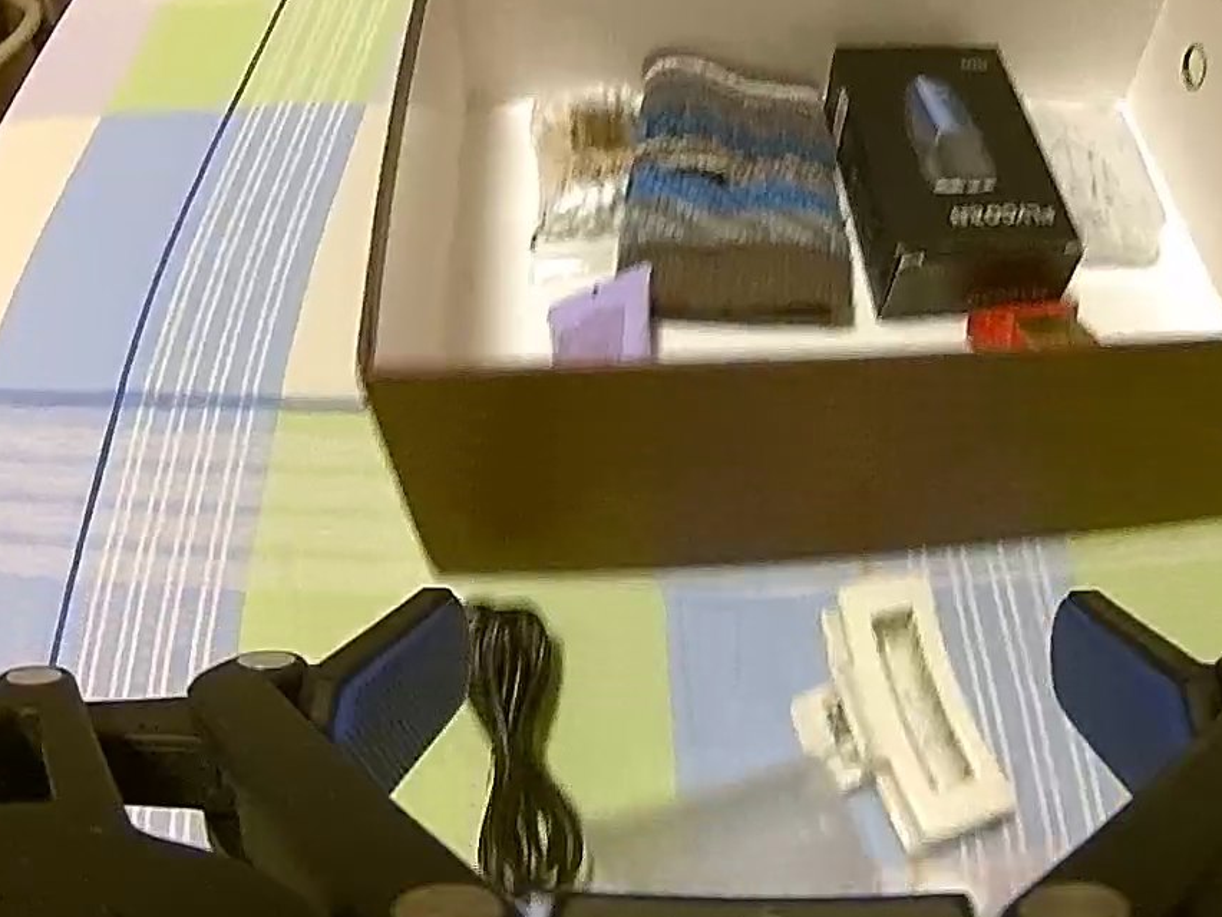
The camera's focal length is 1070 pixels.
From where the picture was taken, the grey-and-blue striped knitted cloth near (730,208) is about 16.6 in away.
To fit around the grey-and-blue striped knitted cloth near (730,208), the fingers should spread 3.4 in.
